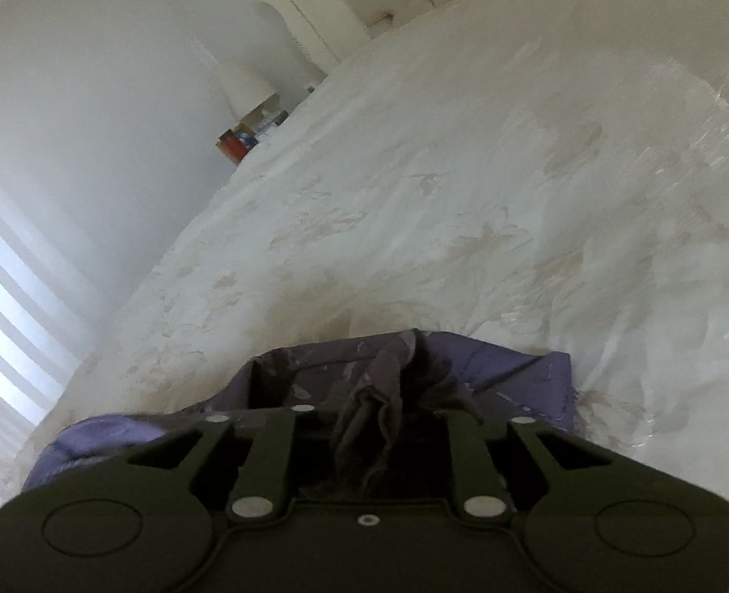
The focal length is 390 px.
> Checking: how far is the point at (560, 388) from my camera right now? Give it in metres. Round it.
Maybe 0.13 metres.
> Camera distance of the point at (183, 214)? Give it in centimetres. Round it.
That's 142 centimetres.
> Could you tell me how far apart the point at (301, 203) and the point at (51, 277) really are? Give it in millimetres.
About 1215 millimetres apart.
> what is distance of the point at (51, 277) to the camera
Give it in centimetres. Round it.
Looks like 108 centimetres.
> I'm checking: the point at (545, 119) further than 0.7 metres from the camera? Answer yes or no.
no
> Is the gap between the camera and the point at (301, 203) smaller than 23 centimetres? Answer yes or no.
no
